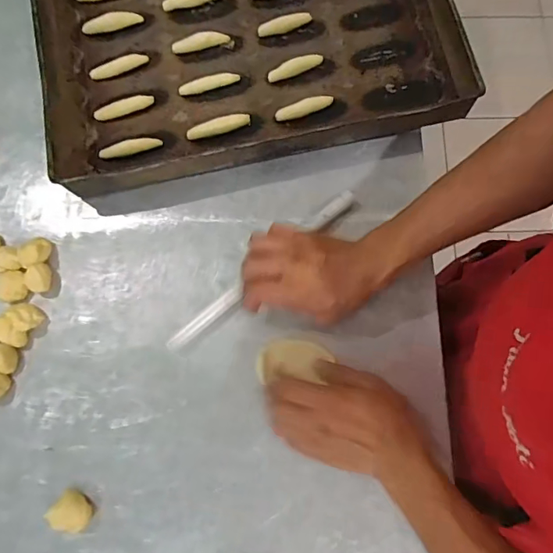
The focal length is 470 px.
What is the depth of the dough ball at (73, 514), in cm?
48.8
